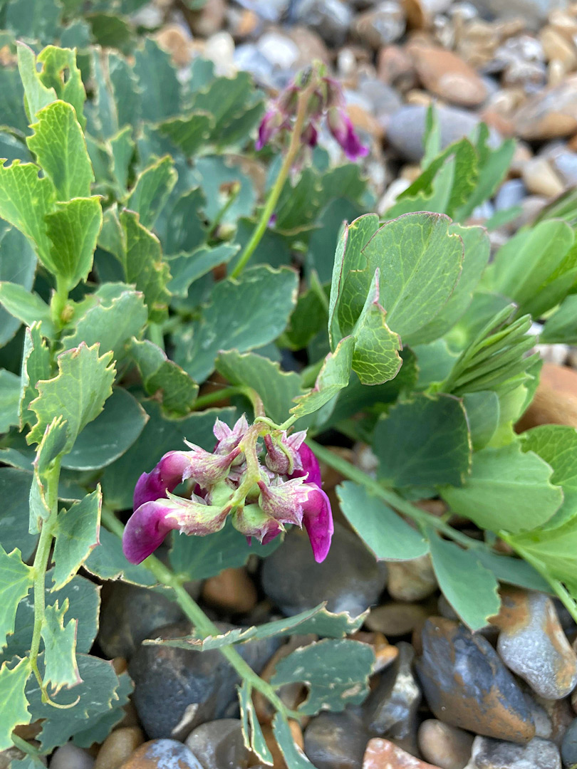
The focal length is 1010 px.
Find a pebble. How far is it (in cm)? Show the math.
Location: (186, 682)
Edge pixels: (134, 703), (278, 645)
Apparent size = sqrt((278 - 134)^2 + (703 - 645)^2) = 155 px
Real size ≈ 4.8 cm
Depth = focal length * real size / apparent size = 1010 * 4.8 / 155 = 31.3 cm
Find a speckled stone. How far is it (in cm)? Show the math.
Location: (326, 577)
Edge pixels: (261, 574), (385, 576)
Apparent size = sqrt((385 - 261)^2 + (576 - 574)^2) = 124 px
Real size ≈ 4.2 cm
Depth = focal length * real size / apparent size = 1010 * 4.2 / 124 = 34.2 cm
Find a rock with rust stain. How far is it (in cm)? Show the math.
Location: (471, 683)
Edge pixels: (422, 631), (524, 741)
Apparent size = sqrt((524 - 422)^2 + (741 - 631)^2) = 150 px
Real size ≈ 4.7 cm
Depth = focal length * real size / apparent size = 1010 * 4.7 / 150 = 31.6 cm
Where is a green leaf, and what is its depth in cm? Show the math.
Location: (275, 628)
Edge pixels: (144, 642), (365, 617)
Apparent size = sqrt((365 - 144)^2 + (642 - 617)^2) = 222 px
Real size ≈ 6.4 cm
Depth = focal length * real size / apparent size = 1010 * 6.4 / 222 = 29.1 cm
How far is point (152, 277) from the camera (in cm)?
31.4
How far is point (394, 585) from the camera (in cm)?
35.3
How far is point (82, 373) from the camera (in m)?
0.26
